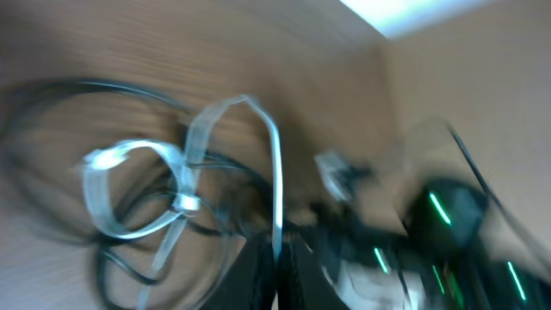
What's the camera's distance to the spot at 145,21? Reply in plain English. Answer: 0.290 m.
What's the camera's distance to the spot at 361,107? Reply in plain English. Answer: 0.706 m.
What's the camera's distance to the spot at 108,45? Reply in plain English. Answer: 0.257 m.
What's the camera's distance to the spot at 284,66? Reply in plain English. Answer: 0.472 m.
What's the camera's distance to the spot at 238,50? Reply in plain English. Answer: 0.392 m.
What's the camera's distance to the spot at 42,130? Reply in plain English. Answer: 0.210 m.
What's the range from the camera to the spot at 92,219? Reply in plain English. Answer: Around 0.225 m.
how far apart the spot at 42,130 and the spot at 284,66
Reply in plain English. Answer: Roughly 0.349 m.
